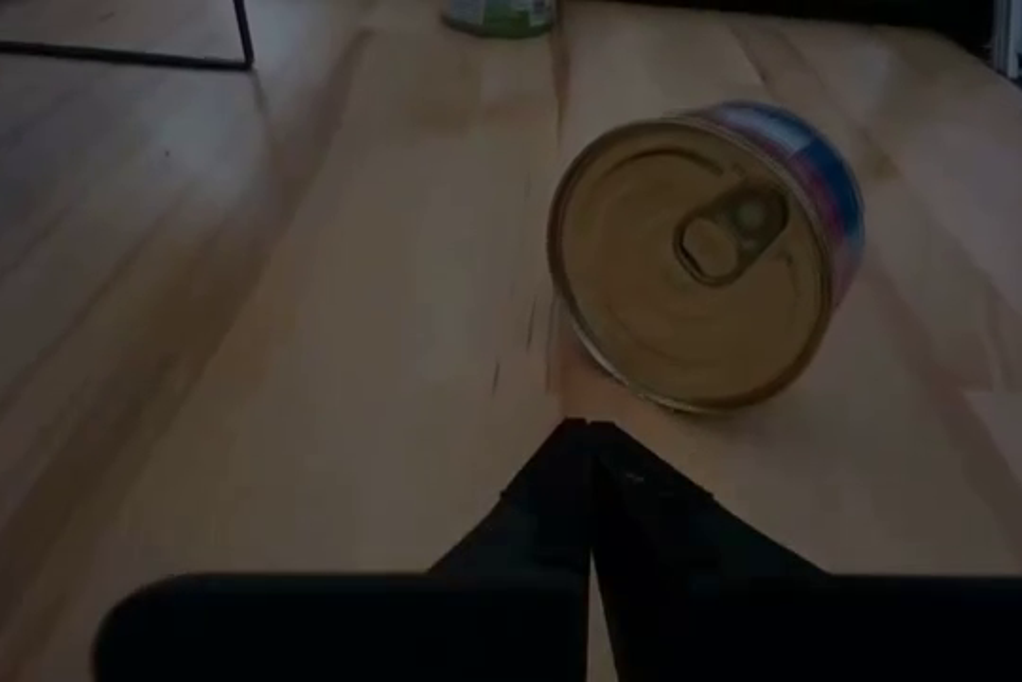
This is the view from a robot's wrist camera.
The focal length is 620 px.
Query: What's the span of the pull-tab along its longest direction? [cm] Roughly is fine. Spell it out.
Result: Three centimetres.
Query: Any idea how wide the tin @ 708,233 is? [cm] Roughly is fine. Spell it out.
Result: Nine centimetres.
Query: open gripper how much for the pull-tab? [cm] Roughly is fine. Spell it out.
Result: Two centimetres.
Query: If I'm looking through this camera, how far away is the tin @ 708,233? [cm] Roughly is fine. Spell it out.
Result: Sixteen centimetres.
